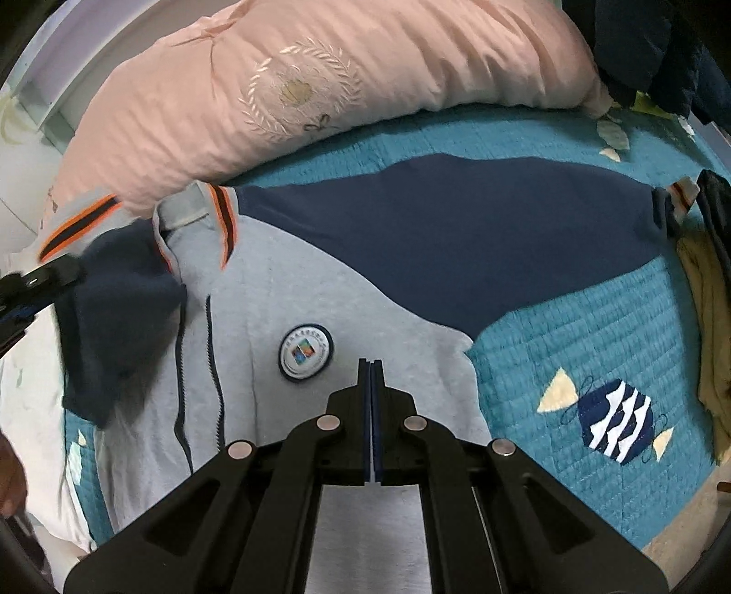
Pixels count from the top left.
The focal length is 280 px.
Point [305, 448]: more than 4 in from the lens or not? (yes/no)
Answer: No
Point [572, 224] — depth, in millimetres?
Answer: 210 mm
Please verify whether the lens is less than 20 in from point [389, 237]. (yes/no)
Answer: Yes
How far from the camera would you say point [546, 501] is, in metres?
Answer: 0.044 m
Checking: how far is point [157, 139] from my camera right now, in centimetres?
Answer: 22.7 cm
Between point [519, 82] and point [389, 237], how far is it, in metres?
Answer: 0.245 m
